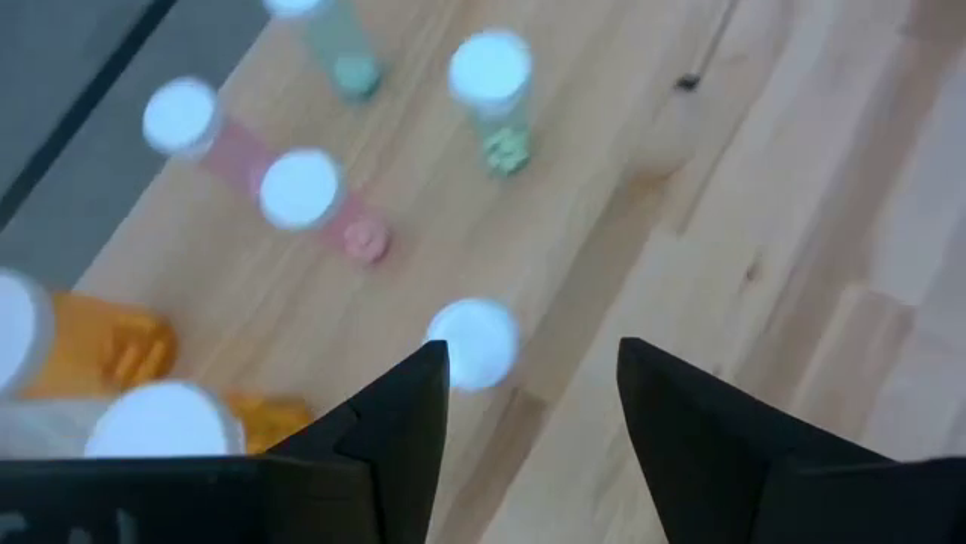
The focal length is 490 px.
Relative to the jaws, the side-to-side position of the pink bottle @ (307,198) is seven centimetres to the left.
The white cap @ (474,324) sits three centimetres from the gripper's fingertips.
